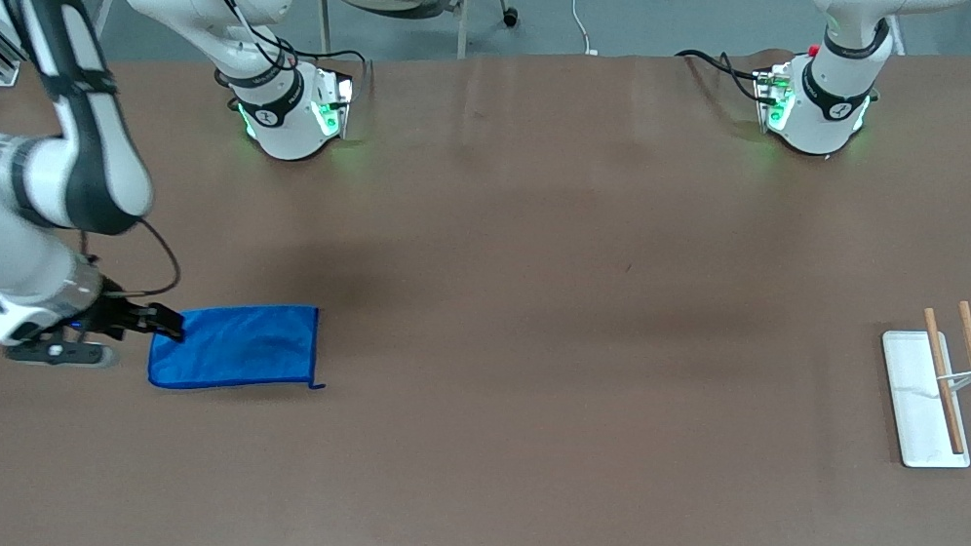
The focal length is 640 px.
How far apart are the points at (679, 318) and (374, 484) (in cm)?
61.1
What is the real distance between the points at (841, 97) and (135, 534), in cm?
143.3
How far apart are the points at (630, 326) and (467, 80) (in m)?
0.656
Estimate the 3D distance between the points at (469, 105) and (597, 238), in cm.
40.9
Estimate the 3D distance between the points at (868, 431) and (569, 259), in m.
0.606
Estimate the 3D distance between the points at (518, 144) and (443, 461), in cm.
65.6
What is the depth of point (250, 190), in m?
1.286
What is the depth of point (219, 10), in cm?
96.4
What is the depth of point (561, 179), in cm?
125.8
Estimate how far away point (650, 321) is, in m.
1.162
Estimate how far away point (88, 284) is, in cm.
77.6
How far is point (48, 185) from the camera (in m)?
0.668
